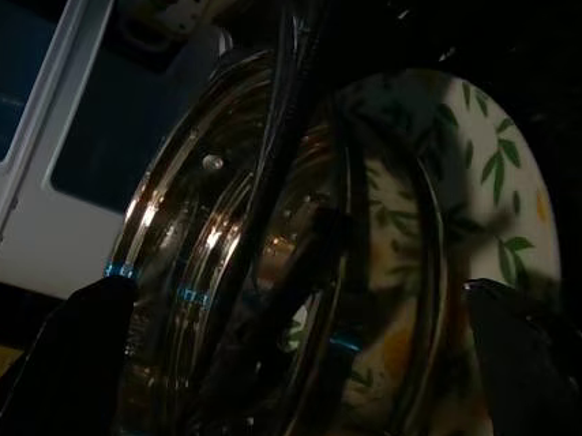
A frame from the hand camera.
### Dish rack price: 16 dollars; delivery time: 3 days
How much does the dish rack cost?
16 dollars

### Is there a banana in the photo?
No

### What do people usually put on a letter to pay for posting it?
A stamp

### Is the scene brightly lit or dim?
Dim

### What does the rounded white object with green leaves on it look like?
It looks like a plate with a leafy pattern.

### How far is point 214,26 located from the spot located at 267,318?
33.8 cm

